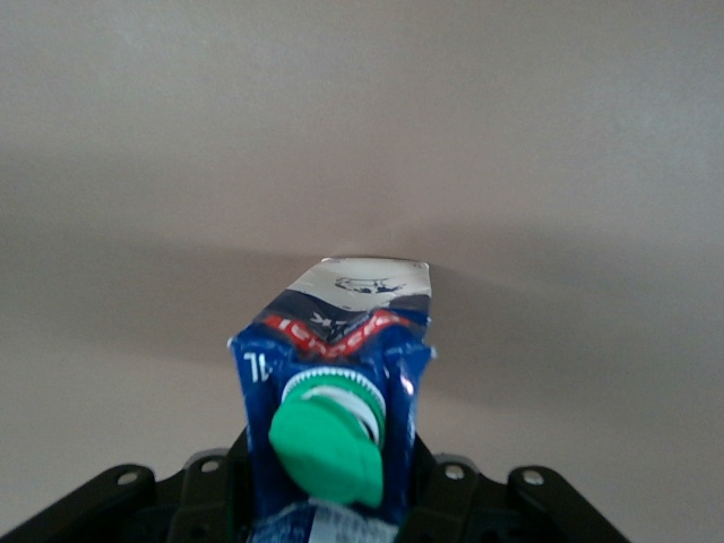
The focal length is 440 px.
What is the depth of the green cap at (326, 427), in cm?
11.5
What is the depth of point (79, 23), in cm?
26.6
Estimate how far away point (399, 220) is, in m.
0.29
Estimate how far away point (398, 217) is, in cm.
29.3
